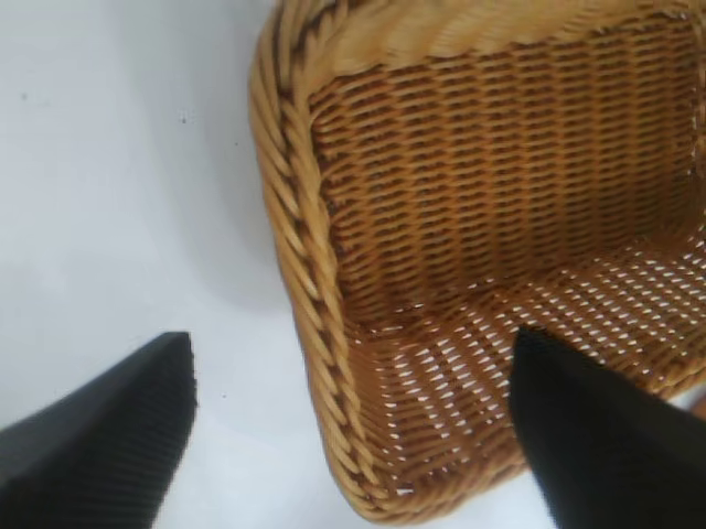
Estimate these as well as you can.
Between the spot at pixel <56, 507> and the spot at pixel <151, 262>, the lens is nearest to the spot at pixel <56, 507>.
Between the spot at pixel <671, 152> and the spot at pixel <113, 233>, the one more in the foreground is the spot at pixel <113, 233>.
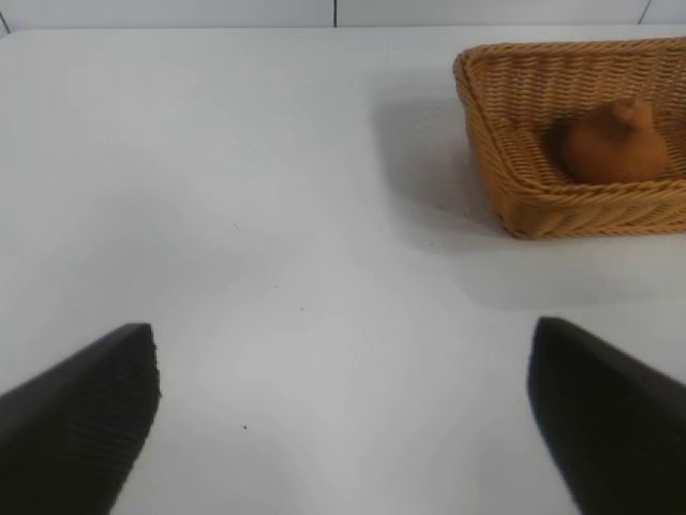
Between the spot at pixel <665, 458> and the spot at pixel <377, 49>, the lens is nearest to the spot at pixel <665, 458>.
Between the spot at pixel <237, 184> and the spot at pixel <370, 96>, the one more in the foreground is the spot at pixel <237, 184>.
